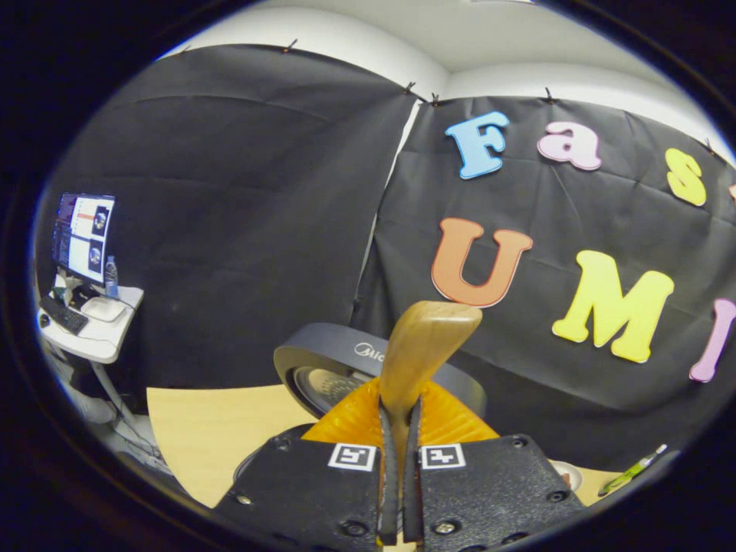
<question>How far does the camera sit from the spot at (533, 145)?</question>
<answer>61.2cm.</answer>
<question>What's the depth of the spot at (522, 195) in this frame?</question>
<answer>65.2cm.</answer>
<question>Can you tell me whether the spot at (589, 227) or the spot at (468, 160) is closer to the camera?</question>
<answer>The spot at (589, 227).</answer>
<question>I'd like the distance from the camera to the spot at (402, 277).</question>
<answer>88.9cm.</answer>
